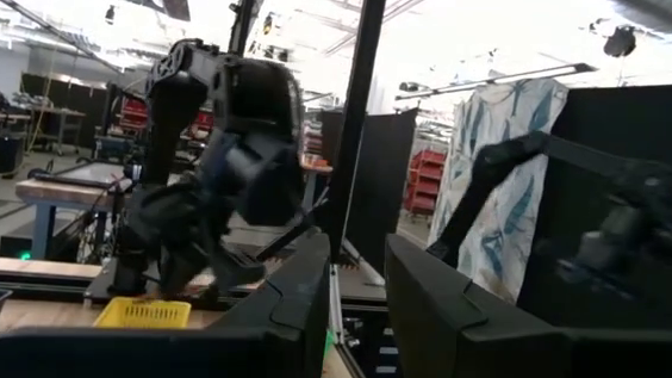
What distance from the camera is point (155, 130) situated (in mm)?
580

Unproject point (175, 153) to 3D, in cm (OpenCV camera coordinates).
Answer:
(-26.2, -5.8, 62.1)

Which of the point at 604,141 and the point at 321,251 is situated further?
the point at 604,141

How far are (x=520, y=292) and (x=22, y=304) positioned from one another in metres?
1.971

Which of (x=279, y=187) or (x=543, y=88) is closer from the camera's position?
(x=279, y=187)

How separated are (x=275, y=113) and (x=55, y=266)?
0.660m

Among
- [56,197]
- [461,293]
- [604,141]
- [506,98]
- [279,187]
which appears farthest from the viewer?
[506,98]

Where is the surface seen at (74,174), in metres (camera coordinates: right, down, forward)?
(-1.239, -0.068, 1.776)

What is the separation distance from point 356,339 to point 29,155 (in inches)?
219.00

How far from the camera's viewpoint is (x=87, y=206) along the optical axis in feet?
5.004

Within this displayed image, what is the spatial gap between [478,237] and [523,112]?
28.70 inches

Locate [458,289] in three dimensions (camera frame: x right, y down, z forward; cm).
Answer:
(2.2, 1.8, 7.1)

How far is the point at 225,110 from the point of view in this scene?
0.364 m

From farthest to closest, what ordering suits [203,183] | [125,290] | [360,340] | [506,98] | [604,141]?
1. [506,98]
2. [604,141]
3. [360,340]
4. [125,290]
5. [203,183]

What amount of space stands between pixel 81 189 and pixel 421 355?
182.7cm

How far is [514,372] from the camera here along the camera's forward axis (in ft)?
0.151

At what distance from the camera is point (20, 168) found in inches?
185.02

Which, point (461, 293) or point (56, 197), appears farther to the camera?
point (56, 197)

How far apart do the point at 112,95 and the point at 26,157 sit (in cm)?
265.8

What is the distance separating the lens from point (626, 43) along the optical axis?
350.3 centimetres

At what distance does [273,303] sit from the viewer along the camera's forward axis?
0.065 metres

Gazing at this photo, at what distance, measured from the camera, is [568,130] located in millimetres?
1835

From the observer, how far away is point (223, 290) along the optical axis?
378mm
